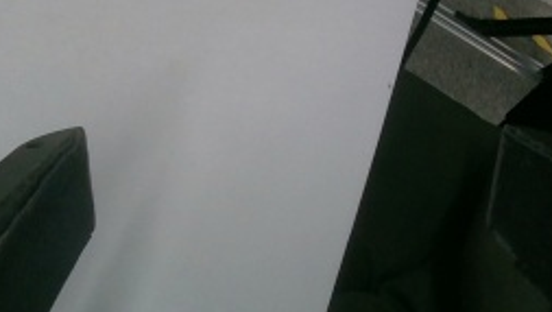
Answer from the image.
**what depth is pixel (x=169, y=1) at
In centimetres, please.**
About 21.5 centimetres.

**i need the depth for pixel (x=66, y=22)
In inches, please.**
About 7.5 inches.

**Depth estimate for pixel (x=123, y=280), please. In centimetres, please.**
Maybe 16.5 centimetres.

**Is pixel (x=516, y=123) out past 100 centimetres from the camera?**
no

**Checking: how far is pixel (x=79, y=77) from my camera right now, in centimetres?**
Around 18.4 centimetres.

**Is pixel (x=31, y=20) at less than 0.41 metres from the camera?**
yes

